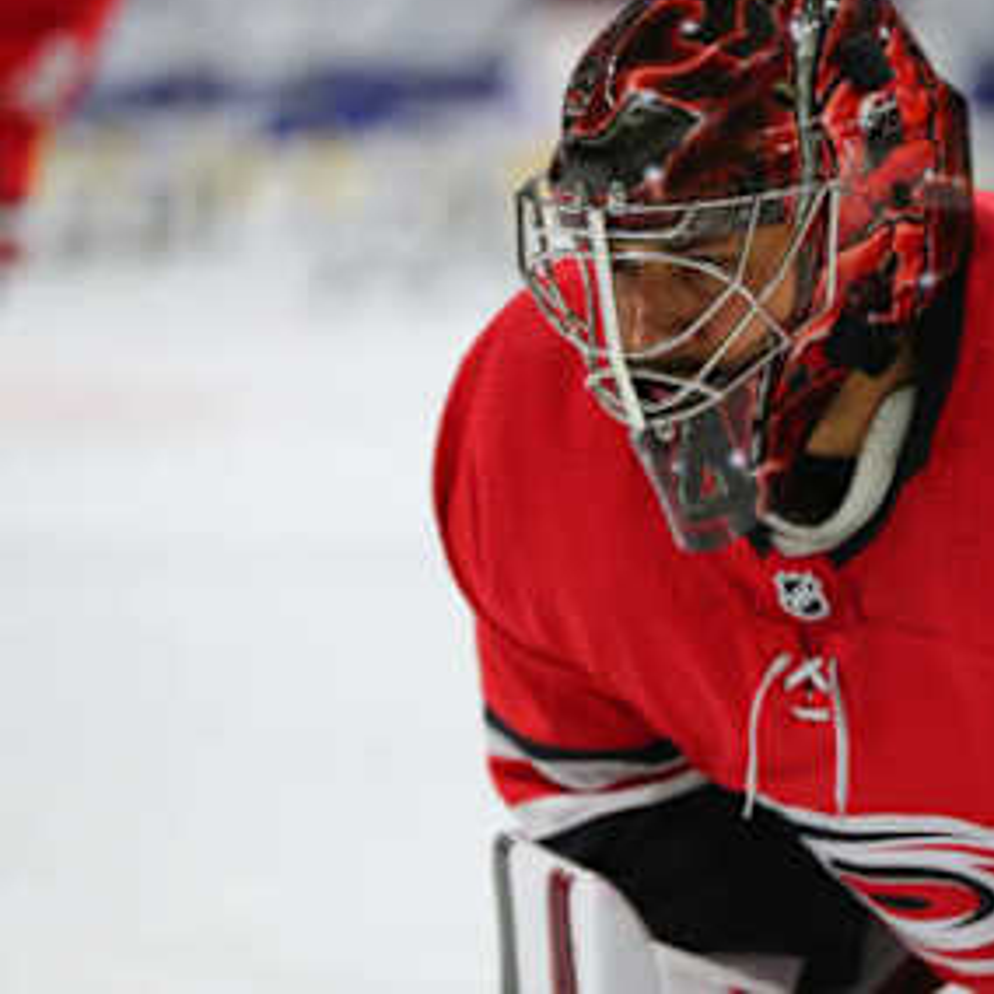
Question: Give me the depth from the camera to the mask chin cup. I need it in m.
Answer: About 1.89 m.

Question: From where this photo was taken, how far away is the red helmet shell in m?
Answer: About 1.87 m.

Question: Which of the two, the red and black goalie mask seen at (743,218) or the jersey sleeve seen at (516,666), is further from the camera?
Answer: The jersey sleeve.

